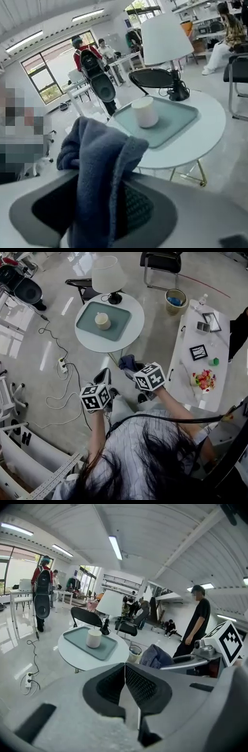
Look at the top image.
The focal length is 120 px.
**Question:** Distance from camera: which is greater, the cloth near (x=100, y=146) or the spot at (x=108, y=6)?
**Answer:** spot at (x=108, y=6)

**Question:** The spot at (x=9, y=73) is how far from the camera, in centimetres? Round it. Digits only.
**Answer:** 286

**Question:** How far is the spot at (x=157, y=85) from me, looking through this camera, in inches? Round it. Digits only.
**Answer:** 33

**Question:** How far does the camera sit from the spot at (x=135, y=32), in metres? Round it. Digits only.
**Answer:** 4.16

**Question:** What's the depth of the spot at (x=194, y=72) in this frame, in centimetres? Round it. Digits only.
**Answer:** 244

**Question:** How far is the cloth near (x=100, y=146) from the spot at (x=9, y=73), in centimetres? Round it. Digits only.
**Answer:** 531

